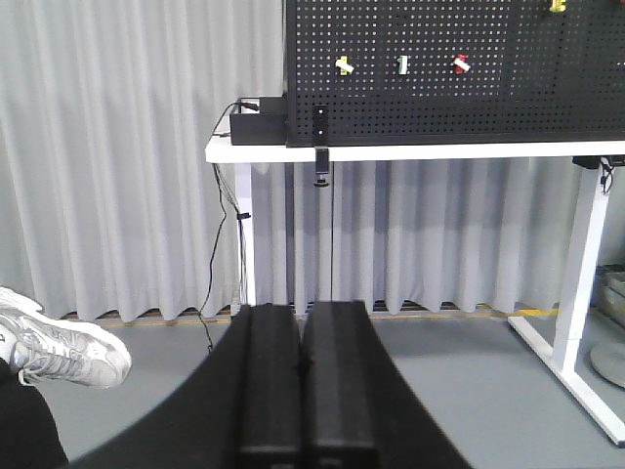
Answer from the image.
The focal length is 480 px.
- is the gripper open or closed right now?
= Closed, or very nearly
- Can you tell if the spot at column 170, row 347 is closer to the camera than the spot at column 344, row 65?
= No
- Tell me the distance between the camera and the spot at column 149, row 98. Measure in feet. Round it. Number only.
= 6
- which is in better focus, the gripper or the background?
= The background
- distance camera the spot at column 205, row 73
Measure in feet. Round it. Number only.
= 6
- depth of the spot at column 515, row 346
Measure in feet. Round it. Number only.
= 6
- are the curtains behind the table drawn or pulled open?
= The curtains are drawn across behind the table.
